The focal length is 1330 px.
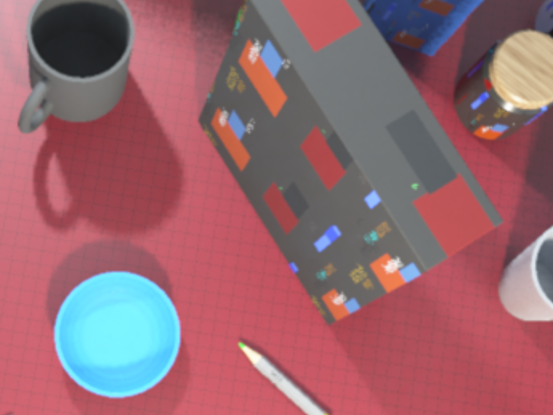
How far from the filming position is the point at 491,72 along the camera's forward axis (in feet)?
3.382

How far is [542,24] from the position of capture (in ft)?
3.691

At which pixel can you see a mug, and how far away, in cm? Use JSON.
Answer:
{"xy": [76, 47], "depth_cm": 107.6}

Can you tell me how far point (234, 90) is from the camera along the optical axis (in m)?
0.940

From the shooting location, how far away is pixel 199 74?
1093 millimetres

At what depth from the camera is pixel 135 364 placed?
1.033m

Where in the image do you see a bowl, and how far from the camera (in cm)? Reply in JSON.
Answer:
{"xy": [117, 334], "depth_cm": 103.6}

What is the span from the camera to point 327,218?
2.979 ft

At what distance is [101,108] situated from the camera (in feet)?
3.434

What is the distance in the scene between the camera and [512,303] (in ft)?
3.511
